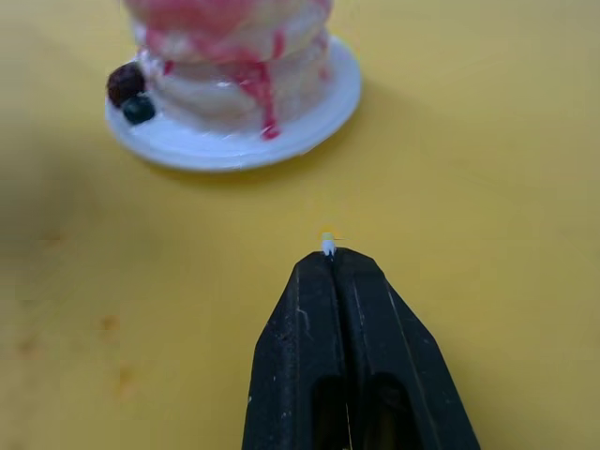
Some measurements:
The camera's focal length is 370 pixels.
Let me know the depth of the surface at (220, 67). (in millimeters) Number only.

142

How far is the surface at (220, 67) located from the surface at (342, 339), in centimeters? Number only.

11.8

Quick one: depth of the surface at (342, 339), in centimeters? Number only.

6.6

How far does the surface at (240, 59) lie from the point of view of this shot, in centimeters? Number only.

13.8

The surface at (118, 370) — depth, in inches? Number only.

4.8

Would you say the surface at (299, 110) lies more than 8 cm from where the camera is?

yep

